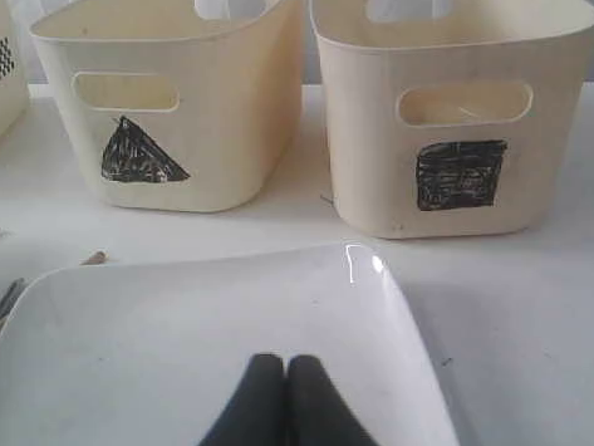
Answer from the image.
<question>Depth reading at the large white square plate near 194,358? (Unit: inches) Number only.</question>
<answer>12.9</answer>
<question>What side-to-side motion aligns the claw with the large white square plate near 194,358? (Unit: inches) Number only. Positive means right.</question>
<answer>-1.7</answer>
